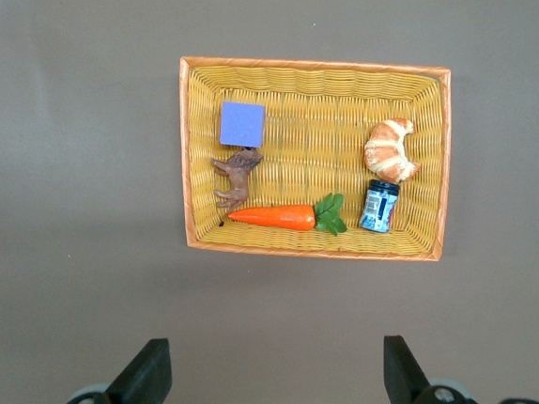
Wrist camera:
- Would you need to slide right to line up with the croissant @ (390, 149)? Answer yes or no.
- Yes.
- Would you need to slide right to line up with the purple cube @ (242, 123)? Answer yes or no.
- No.
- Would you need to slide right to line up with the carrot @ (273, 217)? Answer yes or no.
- No.
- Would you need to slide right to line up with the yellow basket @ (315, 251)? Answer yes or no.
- Yes.
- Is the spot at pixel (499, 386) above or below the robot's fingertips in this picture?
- The spot at pixel (499, 386) appears below the robot's fingertips in the picture.
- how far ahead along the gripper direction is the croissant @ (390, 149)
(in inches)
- 15.8 in from the fingertips.
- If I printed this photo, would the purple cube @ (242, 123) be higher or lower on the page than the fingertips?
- The purple cube @ (242, 123) is higher in the photo.
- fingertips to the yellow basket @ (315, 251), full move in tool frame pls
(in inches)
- The gripper should go 1.3 in to the right, 2.0 in down and 15.5 in forward.
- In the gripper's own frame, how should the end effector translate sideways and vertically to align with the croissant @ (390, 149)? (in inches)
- Aligning the claw with the croissant @ (390, 149) in gripper coordinates takes 5.8 in to the right and 4.1 in up.
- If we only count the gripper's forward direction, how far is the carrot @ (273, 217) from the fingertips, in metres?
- Close to 0.427 m.
